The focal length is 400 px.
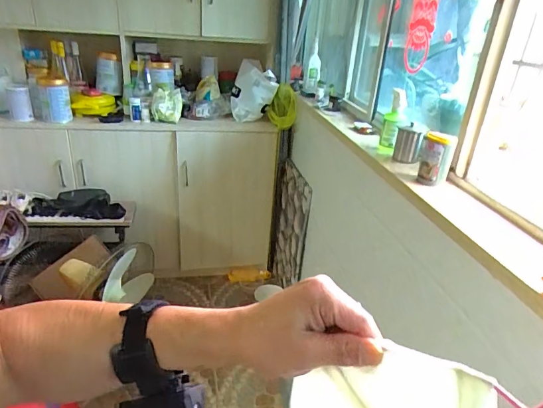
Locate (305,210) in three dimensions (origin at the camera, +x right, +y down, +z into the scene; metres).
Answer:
(0.169, 0.031, 1.958)

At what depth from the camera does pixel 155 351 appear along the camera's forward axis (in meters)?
0.315

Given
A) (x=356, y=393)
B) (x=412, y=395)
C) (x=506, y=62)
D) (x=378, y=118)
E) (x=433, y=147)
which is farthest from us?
(x=506, y=62)

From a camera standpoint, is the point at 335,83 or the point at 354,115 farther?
the point at 335,83

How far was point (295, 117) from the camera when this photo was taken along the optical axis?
2.143 m

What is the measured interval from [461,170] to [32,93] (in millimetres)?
1684

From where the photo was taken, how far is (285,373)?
0.284 metres

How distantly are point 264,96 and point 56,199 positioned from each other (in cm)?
113.5

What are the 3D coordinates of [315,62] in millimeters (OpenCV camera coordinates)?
(297, -953, 2665)

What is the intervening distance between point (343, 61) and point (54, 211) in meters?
1.604

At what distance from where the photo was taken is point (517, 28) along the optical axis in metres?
1.856

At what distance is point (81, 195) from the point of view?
5.776 feet

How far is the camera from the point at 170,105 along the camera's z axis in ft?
5.903

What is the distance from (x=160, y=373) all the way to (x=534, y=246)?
28.32 inches

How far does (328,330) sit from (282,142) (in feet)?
6.682

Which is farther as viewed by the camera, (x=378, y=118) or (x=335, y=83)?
(x=335, y=83)

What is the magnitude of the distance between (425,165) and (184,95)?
1470 mm

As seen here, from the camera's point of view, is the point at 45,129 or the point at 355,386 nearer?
the point at 355,386

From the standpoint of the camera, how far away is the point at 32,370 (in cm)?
32.2

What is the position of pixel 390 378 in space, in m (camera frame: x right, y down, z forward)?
(0.082, 0.119, 0.271)

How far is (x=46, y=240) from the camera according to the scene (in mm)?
1782

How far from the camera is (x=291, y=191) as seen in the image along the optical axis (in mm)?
2161

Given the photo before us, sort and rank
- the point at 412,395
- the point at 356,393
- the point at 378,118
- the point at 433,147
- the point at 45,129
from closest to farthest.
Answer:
the point at 412,395 → the point at 356,393 → the point at 433,147 → the point at 378,118 → the point at 45,129
